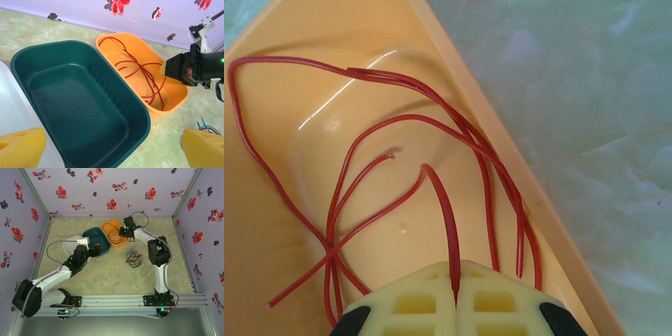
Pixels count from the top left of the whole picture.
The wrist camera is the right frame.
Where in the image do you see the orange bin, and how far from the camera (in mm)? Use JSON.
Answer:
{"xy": [267, 266], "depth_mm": 157}

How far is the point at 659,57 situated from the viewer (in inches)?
4.91

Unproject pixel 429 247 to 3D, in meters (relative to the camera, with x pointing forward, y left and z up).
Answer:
(0.154, 0.012, -0.045)

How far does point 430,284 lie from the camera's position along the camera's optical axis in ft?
0.244

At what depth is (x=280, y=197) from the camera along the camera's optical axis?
186mm

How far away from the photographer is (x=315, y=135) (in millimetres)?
196

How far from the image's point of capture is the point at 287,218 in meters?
0.182

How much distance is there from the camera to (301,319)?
15.6 cm

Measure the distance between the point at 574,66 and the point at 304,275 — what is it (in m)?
0.200

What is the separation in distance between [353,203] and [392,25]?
0.111 metres

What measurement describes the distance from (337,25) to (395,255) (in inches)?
5.31

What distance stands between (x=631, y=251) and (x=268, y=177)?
218mm

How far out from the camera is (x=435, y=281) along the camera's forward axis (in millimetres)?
76

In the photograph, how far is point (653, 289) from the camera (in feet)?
0.380

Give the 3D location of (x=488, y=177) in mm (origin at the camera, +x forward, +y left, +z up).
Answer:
(144, -20, -4)

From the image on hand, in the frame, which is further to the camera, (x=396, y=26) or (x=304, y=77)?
(x=304, y=77)

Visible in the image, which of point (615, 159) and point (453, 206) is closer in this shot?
point (615, 159)

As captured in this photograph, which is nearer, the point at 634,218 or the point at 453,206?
the point at 634,218
